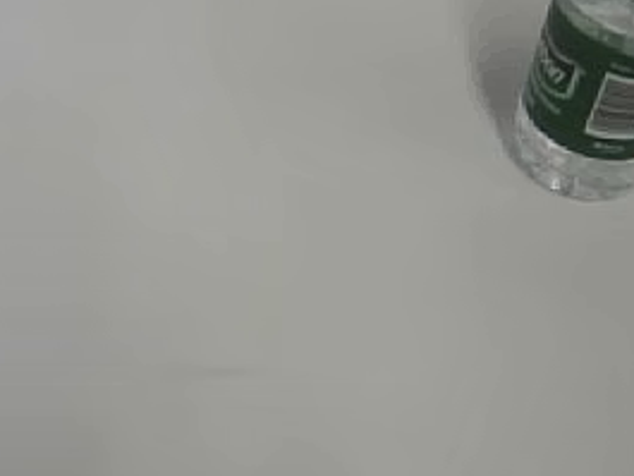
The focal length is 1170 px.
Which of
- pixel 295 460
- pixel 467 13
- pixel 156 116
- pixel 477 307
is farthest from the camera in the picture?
pixel 467 13

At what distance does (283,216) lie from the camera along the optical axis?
1.443 ft

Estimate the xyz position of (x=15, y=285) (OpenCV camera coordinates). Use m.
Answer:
(-0.106, 0.017, 0.410)

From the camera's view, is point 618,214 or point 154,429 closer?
point 154,429

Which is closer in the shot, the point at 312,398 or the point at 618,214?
the point at 312,398

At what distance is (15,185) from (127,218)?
0.150ft

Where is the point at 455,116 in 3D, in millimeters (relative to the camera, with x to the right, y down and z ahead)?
(56, -50, 482)

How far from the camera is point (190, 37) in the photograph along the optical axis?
50.3cm

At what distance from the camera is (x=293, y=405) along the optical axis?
0.385m

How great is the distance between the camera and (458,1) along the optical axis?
20.88 inches

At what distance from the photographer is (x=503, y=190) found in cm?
45.6

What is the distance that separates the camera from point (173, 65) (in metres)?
0.491

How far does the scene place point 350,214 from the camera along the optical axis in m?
0.443

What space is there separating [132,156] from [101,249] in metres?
0.048

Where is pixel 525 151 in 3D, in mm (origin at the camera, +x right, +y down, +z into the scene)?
(81, -33, 460)

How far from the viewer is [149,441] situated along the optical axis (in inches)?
14.69

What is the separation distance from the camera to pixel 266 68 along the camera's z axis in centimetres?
49.4

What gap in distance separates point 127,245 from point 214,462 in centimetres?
9.5

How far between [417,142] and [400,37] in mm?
64

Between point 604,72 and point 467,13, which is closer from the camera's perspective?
point 604,72

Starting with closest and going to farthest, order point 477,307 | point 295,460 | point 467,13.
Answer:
point 295,460
point 477,307
point 467,13

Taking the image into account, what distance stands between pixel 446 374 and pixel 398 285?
4.0cm

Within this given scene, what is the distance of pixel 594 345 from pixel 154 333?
0.499 feet
